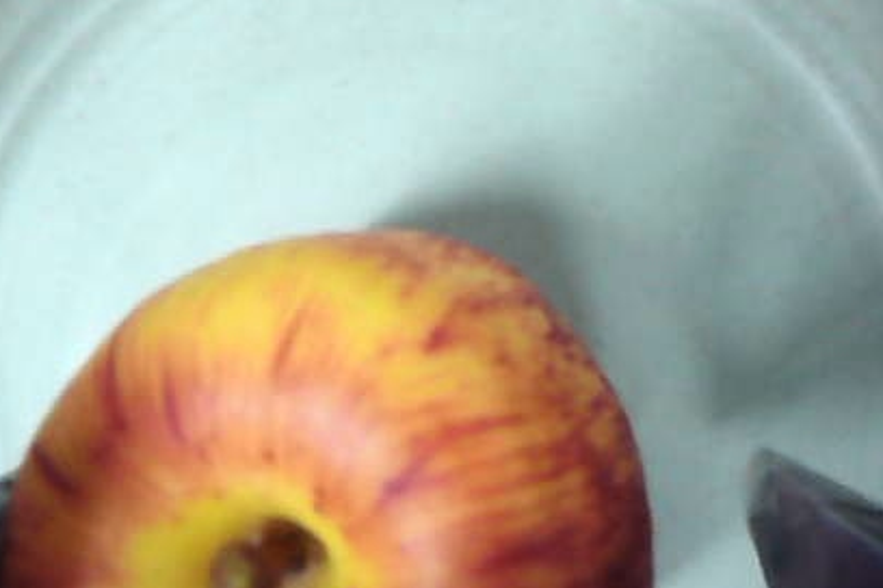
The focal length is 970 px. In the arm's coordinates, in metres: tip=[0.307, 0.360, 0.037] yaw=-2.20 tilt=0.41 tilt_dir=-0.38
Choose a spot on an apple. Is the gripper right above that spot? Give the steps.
Apple: at (330, 513)
Where the gripper would land: (416, 477)
Offset right in the picture ≈ -0.003 m
Offset up in the picture ≈ 0.004 m
Picture right, in the arm's axes = (cos(yaw), sin(yaw)) = (cos(-2.20), sin(-2.20)) = (-0.589, -0.808)
Picture up, in the arm's axes = (-sin(yaw), cos(yaw)) = (0.808, -0.589)
Move = offset right * picture right + offset up * picture up = -0.003 * (-0.589, -0.808) + 0.004 * (0.808, -0.589) = (0.005, 0.000) m
New position = tip + move = (0.307, 0.360) + (0.005, 0.000) = (0.312, 0.360) m
Distance to move = sqrt(0.005^2 + 0.000^2) = 0.005 m
Lined up (within 0.02 m)? 0.005 < 0.02, so yes
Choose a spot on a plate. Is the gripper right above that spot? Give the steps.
Plate: at (710, 44)
Where the gripper would land: (416, 477)
Offset right in the picture ≈ 0.041 m
Offset up in the picture ≈ 0.062 m
Picture right, in the arm's axes = (cos(yaw), sin(yaw)) = (cos(-2.20), sin(-2.20)) = (-0.589, -0.808)
Picture up, in the arm's axes = (-sin(yaw), cos(yaw)) = (0.808, -0.589)
Move = offset right * picture right + offset up * picture up = 0.041 * (-0.589, -0.808) + 0.062 * (0.808, -0.589) = (0.026, -0.070) m
New position = tip + move = (0.307, 0.360) + (0.026, -0.070) = (0.333, 0.290) m
Distance to move = sqrt(0.026^2 + (-0.070)^2) = 0.075 m
Lined up (within 0.02 m)? 0.075 >= 0.02, so no
